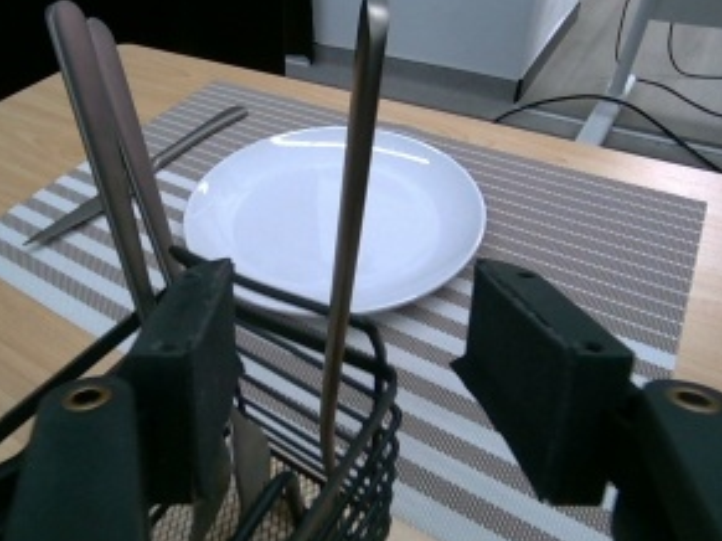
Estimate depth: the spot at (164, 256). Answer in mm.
158 mm

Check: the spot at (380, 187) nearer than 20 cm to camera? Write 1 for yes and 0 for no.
0

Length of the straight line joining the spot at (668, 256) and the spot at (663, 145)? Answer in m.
1.434 m

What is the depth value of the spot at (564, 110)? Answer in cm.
174.3 cm

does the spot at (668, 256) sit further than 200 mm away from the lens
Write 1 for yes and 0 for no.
1

